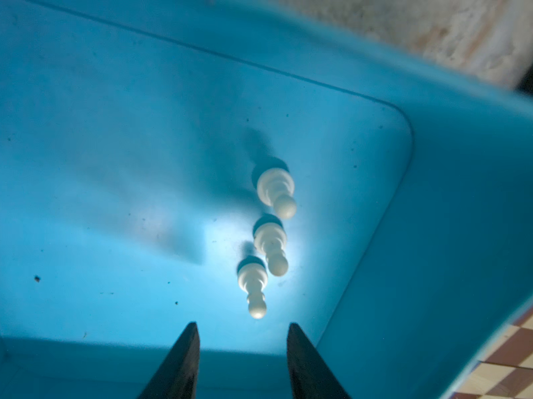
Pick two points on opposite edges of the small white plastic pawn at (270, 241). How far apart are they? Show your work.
Physical span ≈ 2.2 cm
Edge pixels: (261, 225), (287, 269)
Span in pixels = sqrt((287 - 261)^2 + (269 - 225)^2) = 51 px
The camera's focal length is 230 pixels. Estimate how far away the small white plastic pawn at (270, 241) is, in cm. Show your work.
Distance = focal length * physical span / span in pixels = 230 * 2.2 / 51 = 9.9 cm
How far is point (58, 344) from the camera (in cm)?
13.0
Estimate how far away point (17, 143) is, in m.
0.08
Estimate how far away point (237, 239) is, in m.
0.11
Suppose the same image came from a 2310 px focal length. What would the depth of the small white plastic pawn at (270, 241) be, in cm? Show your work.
Distance = focal length * physical span / span in pixels = 2310 * 2.2 / 51 = 99.6 cm
